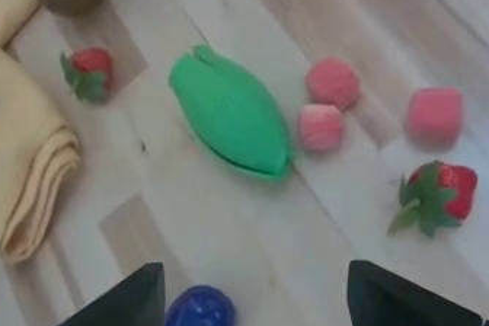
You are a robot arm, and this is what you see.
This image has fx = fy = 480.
[request] If I drag the purple eggplant straight toward the red strawberry at (x=435, y=194), which way does it move in the image, left or right?
Options: right | left
[reply] right
[request] Counting objects from the left edge of the photo, would the red strawberry at (x=435, y=194) be counted before the purple eggplant?
Options: yes | no
[reply] no
[request] If the items were listed from top to bottom as they appear in the image, would the red strawberry at (x=435, y=194) come before the purple eggplant?
Options: yes | no
[reply] yes
[request] Scanning the photo from top to bottom, do you reach the red strawberry at (x=435, y=194) after the purple eggplant?
Options: yes | no
[reply] no
